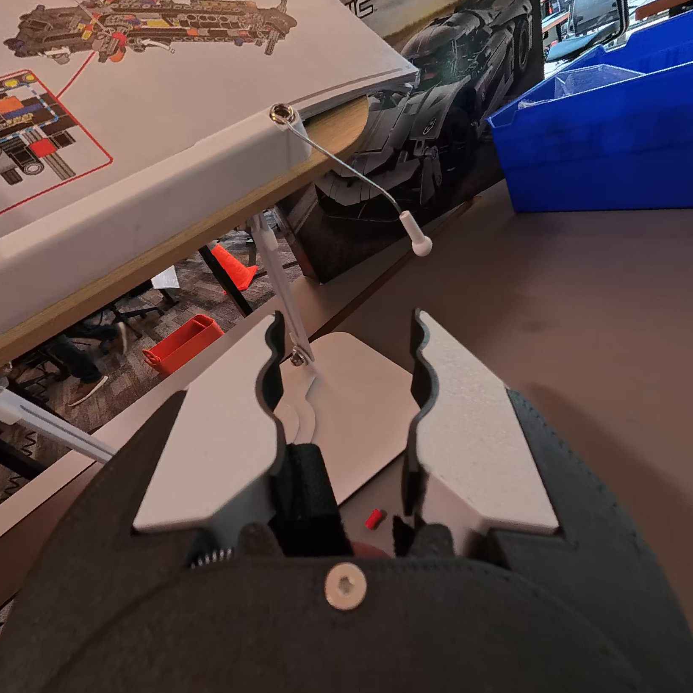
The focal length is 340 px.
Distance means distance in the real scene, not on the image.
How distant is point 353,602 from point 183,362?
2.108 meters

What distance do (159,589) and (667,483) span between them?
18.7 cm

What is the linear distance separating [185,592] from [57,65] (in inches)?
8.91

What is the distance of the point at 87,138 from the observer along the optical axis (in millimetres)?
147

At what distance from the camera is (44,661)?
0.148ft

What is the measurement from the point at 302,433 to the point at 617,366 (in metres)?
0.199

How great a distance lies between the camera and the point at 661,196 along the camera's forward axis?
0.910 ft

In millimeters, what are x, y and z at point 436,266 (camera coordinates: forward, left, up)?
(368, -97, 86)

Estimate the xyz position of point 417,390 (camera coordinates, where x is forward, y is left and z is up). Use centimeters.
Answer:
(10.9, -2.3, -1.4)

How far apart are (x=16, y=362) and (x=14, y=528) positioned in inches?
196.59

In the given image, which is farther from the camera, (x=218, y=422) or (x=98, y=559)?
(x=218, y=422)

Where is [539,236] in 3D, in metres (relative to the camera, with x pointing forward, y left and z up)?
(0.331, -0.188, 0.106)

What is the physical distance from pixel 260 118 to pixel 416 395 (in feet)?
0.445

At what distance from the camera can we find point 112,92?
15.8cm

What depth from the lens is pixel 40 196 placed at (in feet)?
0.441

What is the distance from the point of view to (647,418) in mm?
164

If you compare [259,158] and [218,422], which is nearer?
[218,422]

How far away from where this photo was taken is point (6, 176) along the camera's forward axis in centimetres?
13.6

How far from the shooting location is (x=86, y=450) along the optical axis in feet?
0.607

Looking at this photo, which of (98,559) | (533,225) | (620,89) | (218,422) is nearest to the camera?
(98,559)

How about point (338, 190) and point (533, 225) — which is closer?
point (533, 225)

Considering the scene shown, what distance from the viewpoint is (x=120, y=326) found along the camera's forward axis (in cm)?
385.2

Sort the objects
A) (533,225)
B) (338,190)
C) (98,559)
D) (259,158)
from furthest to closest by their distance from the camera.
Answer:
(338,190) > (533,225) > (259,158) > (98,559)
